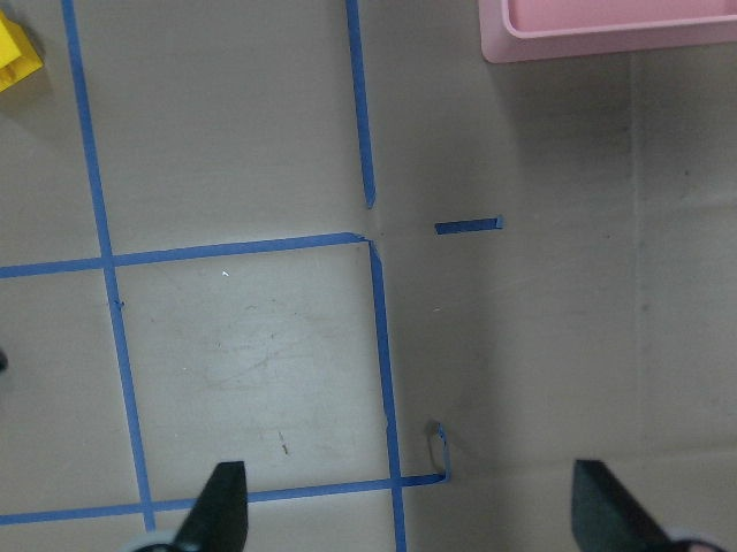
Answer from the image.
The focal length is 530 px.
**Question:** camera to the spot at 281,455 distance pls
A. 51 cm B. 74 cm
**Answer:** A. 51 cm

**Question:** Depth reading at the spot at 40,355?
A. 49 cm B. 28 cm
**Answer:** A. 49 cm

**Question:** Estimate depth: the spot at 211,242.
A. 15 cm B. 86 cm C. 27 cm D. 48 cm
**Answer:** D. 48 cm

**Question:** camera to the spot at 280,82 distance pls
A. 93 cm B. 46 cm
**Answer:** B. 46 cm

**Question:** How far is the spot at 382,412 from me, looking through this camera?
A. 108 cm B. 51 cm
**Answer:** B. 51 cm

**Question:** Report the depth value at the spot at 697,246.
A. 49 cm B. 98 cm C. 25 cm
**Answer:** A. 49 cm

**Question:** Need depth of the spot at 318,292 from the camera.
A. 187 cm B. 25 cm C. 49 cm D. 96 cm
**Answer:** C. 49 cm

